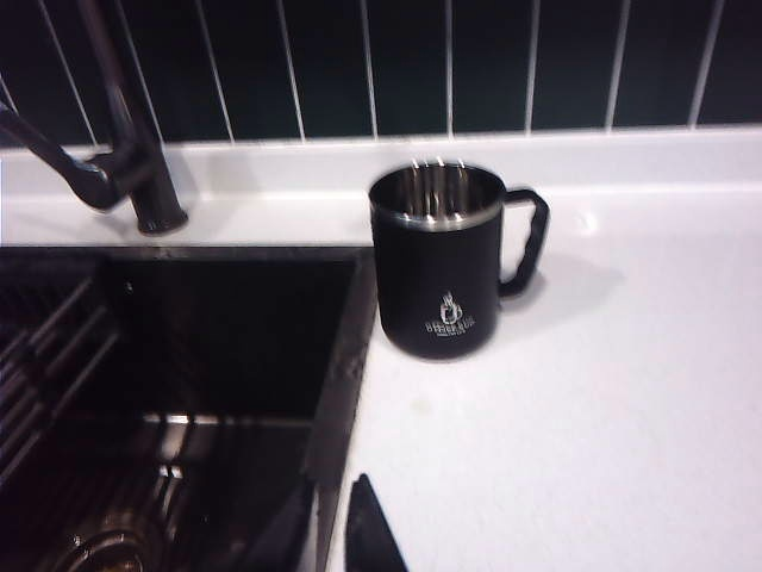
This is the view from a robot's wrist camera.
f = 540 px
Query: From the tips of the fingers, how far forward along the approach axis is the black mug at column 458, row 288 (centimeters)?
Result: About 22 centimeters, forward only.
Query: How far to go forward till I'm level with the handle at column 522, row 196 (centimeters)?
Result: 26 centimeters in the pointing direction.
Query: can u tell if the black mug at column 458, row 288 is left or right of gripper
Result: Going by the photo, right.
Query: is the handle at column 522, row 196 on the gripper's right side
Result: Yes
